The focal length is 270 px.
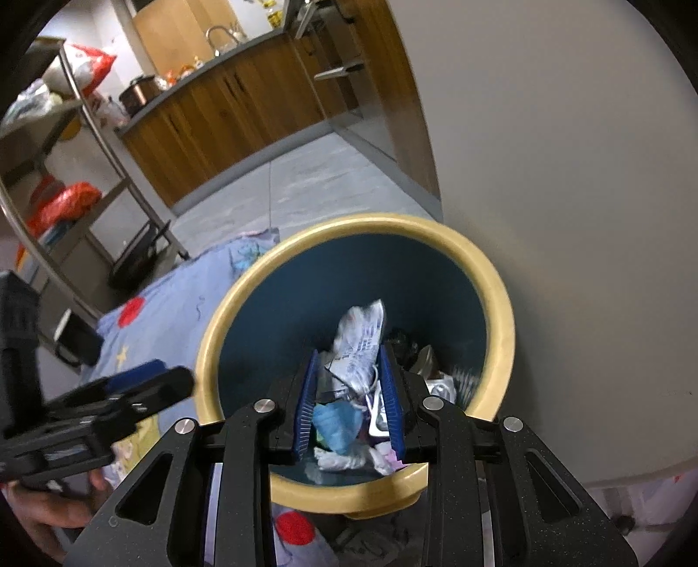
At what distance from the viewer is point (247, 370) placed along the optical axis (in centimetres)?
25.1

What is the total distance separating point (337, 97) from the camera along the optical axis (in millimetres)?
887

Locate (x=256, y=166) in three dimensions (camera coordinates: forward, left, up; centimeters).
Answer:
(150.1, 58.9, 77.2)

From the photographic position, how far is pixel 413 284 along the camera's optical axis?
0.28m

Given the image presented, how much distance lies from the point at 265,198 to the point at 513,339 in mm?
1161

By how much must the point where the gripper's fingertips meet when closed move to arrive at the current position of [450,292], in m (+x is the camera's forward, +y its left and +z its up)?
(0.105, -0.091, 0.033)

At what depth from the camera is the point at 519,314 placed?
188 mm

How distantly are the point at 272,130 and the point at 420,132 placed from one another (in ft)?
4.31

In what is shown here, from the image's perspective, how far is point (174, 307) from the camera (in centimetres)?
34.3

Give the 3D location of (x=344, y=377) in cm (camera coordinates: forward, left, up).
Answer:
(11.3, 0.2, -3.9)

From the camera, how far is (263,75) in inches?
44.18

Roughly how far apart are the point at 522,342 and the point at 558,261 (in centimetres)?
10.4

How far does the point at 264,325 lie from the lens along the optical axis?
0.919 feet

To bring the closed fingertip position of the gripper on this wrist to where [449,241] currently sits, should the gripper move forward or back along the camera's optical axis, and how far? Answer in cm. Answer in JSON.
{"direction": "forward", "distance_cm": 7.7}

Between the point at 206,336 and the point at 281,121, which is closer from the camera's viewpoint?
the point at 206,336

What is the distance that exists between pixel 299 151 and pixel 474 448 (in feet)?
5.36

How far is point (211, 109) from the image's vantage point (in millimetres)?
1168

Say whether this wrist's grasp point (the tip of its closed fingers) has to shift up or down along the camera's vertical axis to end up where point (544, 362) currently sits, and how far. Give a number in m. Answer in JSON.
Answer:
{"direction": "down", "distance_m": 0.023}

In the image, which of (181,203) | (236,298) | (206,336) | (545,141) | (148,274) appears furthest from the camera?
(181,203)

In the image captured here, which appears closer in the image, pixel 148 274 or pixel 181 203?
pixel 148 274

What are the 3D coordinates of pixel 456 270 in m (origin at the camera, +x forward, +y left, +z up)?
(0.206, -0.088, 0.015)

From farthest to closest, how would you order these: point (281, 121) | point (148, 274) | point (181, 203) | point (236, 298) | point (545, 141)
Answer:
point (181, 203) → point (281, 121) → point (148, 274) → point (236, 298) → point (545, 141)

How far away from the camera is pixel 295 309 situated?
306 millimetres

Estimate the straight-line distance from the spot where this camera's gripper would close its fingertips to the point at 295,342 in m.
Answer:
0.21

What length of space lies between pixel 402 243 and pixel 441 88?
0.15 m

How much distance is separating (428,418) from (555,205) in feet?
0.40

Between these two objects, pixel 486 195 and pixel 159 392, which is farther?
pixel 486 195
